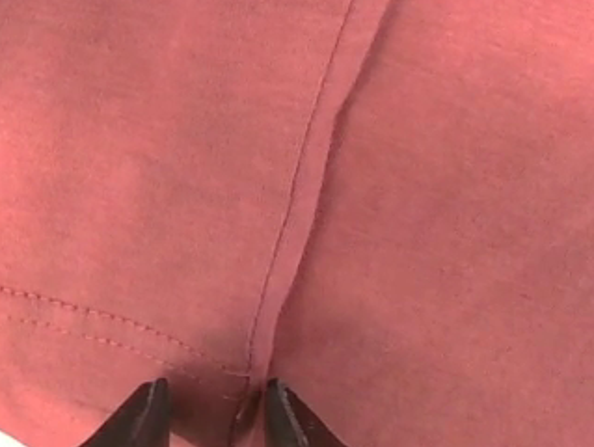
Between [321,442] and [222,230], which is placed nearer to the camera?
[321,442]

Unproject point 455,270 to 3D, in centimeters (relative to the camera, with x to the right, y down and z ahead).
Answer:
(2.9, 0.9, 14.0)

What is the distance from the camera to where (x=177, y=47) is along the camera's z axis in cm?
13.0

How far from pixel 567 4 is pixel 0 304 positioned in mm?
118

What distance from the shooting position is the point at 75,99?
135 millimetres

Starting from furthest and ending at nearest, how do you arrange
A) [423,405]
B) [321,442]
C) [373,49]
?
[423,405] → [373,49] → [321,442]

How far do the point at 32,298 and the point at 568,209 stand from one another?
10.4 cm

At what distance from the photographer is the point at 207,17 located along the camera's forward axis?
0.421ft

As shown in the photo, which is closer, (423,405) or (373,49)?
(373,49)

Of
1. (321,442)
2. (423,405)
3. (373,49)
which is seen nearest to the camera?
(321,442)

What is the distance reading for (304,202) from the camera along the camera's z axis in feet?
0.444

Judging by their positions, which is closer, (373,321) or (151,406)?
(151,406)

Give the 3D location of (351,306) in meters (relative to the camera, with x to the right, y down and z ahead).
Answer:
(0.010, 0.016, 0.144)

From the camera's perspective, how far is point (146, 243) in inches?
5.56

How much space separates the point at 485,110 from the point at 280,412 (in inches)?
2.42

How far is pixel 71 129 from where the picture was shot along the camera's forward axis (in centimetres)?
13.7

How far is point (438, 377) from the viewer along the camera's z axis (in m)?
0.147

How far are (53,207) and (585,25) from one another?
0.098 m

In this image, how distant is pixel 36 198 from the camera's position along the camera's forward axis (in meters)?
0.141

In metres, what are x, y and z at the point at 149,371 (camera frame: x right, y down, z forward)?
(-0.031, 0.031, 0.149)

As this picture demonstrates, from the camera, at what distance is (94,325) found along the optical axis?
5.79 inches

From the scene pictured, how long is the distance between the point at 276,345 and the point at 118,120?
54 millimetres

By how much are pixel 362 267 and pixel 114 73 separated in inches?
2.28
